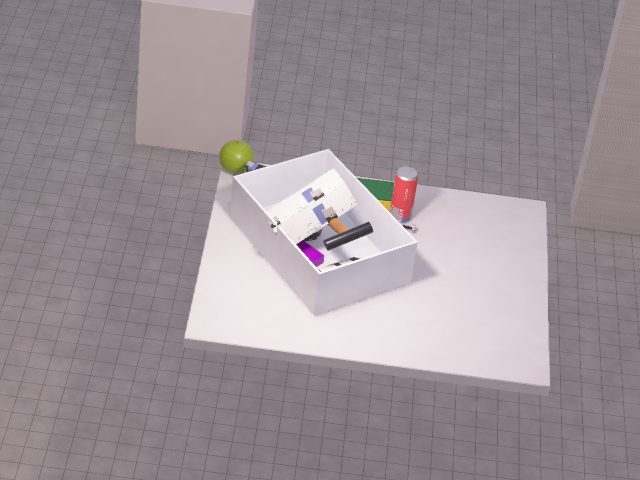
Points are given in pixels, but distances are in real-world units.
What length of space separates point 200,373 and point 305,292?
36.67 inches

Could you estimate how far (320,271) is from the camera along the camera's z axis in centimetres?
399.2

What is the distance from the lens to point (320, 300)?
3.954 metres

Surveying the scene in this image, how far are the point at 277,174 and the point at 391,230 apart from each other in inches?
12.34

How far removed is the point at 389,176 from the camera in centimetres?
559.5

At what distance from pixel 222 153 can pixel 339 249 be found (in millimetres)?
391

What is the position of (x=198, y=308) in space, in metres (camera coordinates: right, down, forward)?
(-0.267, 0.151, 3.952)

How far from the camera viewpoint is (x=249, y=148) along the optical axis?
431.4 cm

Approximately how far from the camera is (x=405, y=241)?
4.053 meters

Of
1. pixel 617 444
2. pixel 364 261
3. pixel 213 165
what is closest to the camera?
pixel 364 261

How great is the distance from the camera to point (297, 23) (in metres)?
6.222

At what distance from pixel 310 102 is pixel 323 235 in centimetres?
173.1

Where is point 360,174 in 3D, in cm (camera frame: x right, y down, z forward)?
(12.6, -20.4, 558.8)

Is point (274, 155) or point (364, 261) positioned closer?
point (364, 261)

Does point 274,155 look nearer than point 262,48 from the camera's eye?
Yes

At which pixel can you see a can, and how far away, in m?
(404,194), 4.198 m

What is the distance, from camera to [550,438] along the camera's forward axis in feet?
15.656

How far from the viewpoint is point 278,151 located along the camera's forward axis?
18.496ft
